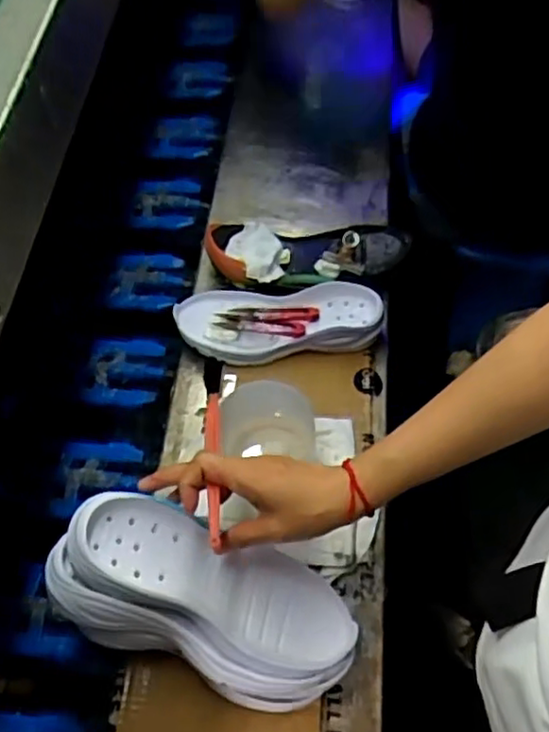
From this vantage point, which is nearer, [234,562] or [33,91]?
[33,91]

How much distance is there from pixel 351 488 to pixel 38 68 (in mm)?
361

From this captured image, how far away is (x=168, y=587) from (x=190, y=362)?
0.322 meters

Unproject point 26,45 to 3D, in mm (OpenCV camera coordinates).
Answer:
(-166, -214, 463)

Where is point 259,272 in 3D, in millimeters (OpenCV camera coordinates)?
(-18, -110, 799)

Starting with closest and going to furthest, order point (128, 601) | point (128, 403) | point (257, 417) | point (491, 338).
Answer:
point (128, 601)
point (257, 417)
point (128, 403)
point (491, 338)

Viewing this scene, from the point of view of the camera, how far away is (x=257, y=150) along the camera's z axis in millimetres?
972

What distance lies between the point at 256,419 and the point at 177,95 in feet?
2.406

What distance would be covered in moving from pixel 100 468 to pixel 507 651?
0.478 metres

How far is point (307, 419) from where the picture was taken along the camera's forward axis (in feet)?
2.261

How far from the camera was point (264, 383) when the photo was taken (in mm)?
644

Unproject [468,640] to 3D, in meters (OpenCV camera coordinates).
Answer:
(0.369, 0.523, 1.246)

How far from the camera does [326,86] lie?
1.093 meters

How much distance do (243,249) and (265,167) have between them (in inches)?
7.99

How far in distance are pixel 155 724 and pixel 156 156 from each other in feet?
2.544

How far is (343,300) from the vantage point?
2.568 feet

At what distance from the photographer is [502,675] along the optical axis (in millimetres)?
426

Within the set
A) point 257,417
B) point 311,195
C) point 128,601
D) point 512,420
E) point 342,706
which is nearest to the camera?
point 512,420

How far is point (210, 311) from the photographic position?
77.8cm

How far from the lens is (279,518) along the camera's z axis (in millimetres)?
479

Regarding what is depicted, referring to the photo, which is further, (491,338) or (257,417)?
(491,338)

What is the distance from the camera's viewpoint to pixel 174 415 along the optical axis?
0.749 metres

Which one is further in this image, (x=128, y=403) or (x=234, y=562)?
(x=128, y=403)
